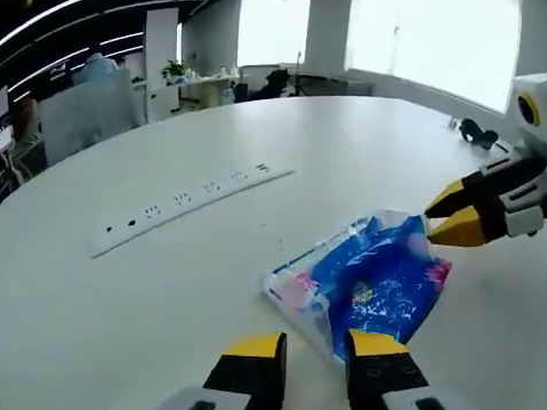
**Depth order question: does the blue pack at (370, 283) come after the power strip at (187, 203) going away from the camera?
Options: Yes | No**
No

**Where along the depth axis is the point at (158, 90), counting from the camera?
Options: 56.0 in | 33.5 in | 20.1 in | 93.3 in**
93.3 in

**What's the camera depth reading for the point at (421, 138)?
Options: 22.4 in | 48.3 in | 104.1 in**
22.4 in

